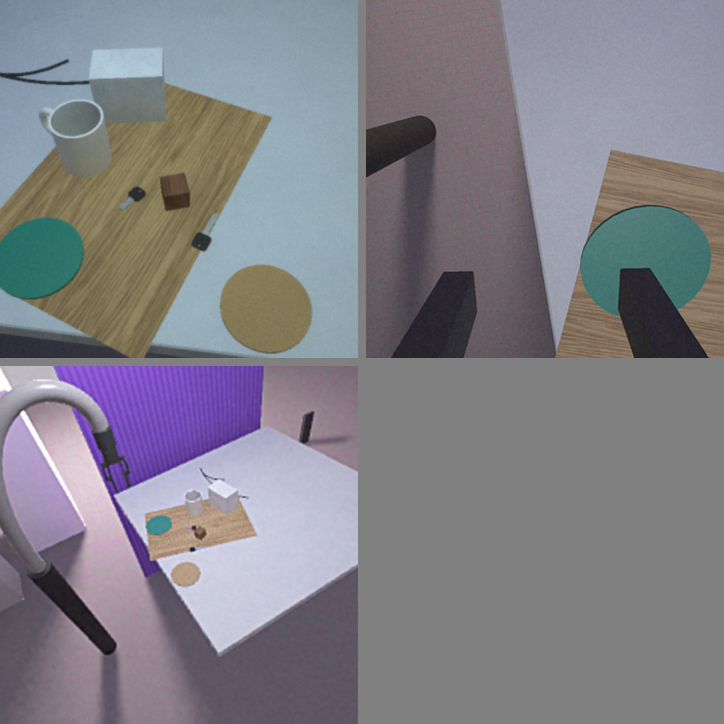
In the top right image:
[INFO] range to the point at (x=504, y=313): 1.15 m.
[INFO] camera range to the coaster at (x=645, y=246): 0.24 m.
[INFO] greater camera distance (the point at (x=518, y=168), the point at (x=605, y=292)): The point at (x=518, y=168).
[INFO] nearer of the point at (x=717, y=298) and the point at (x=514, y=192): The point at (x=717, y=298).
